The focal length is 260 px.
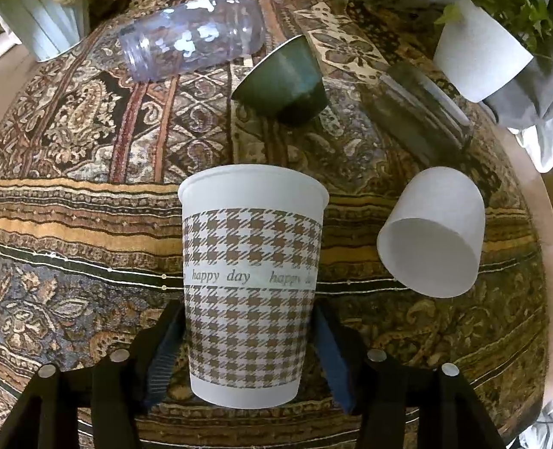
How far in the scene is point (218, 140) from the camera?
0.599 feet

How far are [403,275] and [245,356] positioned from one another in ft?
0.41

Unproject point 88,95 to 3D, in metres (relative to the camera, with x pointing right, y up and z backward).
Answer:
(-0.177, 0.130, -0.185)

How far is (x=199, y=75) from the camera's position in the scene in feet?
0.69

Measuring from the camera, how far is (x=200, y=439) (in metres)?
0.11

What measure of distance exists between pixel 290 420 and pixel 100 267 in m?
0.15

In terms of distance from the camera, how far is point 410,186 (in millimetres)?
151

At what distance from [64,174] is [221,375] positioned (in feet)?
0.60

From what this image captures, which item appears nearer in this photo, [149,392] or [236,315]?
[149,392]

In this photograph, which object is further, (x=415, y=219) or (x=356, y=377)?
(x=415, y=219)

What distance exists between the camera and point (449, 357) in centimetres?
15.2

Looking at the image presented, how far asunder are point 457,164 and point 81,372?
1.081 feet

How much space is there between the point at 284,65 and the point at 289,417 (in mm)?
215

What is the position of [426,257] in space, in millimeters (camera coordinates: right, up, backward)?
(91, -19, -140)

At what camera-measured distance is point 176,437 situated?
4.20 inches

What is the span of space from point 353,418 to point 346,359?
3.70 inches

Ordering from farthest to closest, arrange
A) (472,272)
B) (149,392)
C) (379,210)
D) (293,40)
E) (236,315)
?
1. (379,210)
2. (293,40)
3. (472,272)
4. (236,315)
5. (149,392)

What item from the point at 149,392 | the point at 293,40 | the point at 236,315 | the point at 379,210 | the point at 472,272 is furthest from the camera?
the point at 379,210

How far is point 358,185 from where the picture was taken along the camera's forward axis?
0.19m

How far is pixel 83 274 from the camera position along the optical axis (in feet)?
0.43

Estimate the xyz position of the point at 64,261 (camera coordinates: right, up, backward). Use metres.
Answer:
(-0.137, -0.023, -0.131)

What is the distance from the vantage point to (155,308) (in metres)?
0.13
